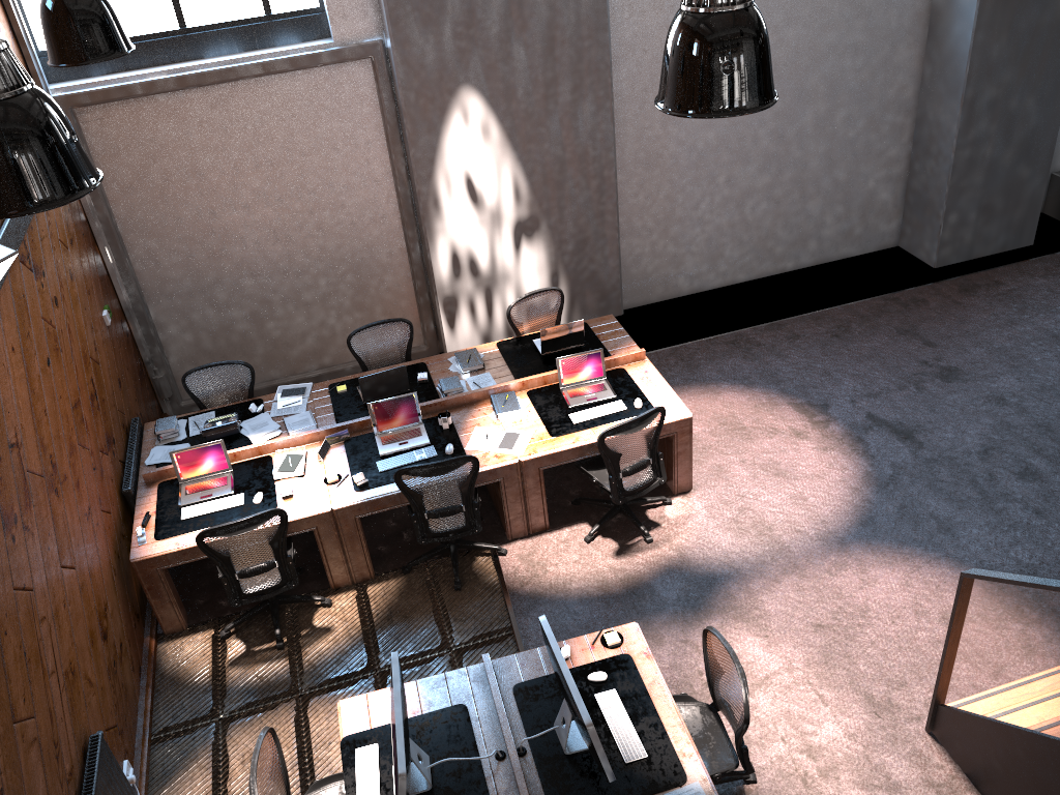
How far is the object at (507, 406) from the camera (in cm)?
720.1
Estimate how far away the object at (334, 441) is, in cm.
700.1
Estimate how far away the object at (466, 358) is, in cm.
785.6
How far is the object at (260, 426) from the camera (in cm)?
734.2
